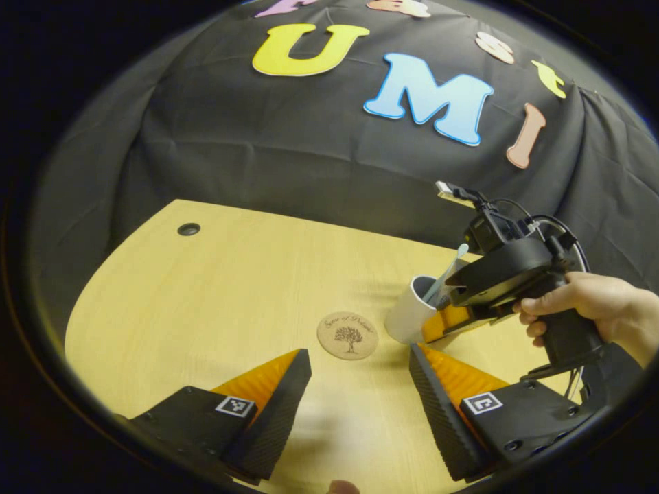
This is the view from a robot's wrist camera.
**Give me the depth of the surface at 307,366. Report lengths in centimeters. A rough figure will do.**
about 14 centimeters

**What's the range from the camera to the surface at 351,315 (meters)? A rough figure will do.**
about 0.36 meters

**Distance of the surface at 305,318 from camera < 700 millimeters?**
yes

